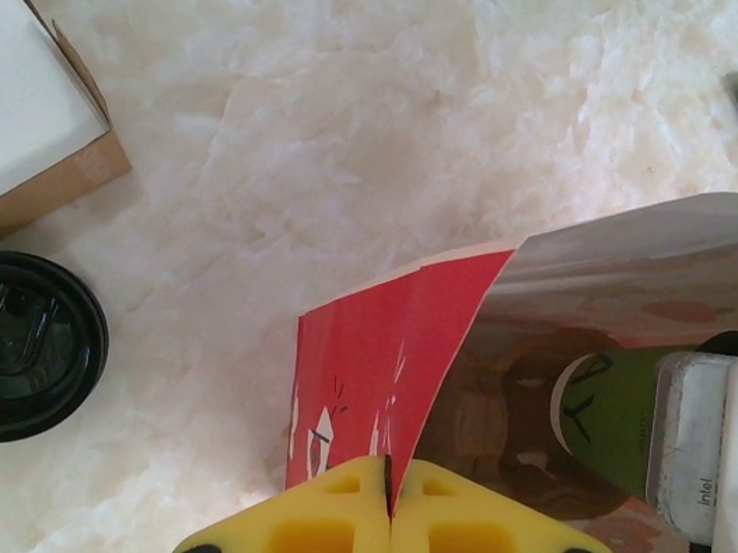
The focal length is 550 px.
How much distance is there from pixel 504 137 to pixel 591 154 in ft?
0.235

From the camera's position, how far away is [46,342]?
0.277m

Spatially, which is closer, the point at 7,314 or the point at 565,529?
the point at 565,529

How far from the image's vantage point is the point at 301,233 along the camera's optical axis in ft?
1.108

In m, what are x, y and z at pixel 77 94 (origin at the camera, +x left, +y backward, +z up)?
(0.142, -0.273, 0.089)

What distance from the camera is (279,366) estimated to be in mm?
325

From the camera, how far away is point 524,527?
2.67 inches

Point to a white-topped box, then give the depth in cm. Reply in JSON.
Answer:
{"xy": [6, 101], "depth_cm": 26.5}

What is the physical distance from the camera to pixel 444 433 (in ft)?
1.062

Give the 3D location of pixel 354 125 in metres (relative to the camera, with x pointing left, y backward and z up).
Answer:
(0.009, -0.355, 0.097)

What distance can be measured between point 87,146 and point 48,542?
20.2 centimetres

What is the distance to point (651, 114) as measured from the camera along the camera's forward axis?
0.420 m

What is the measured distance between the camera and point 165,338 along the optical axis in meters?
0.310

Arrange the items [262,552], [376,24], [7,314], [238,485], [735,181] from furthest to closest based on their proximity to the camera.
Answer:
[735,181]
[376,24]
[238,485]
[7,314]
[262,552]

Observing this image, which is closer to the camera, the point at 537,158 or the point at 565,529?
the point at 565,529

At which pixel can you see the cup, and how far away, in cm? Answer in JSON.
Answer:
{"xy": [608, 416], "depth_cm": 22.8}

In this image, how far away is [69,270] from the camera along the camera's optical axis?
30.2 centimetres

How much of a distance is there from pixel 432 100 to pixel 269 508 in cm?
33.9

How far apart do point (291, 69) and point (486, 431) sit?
0.831 feet
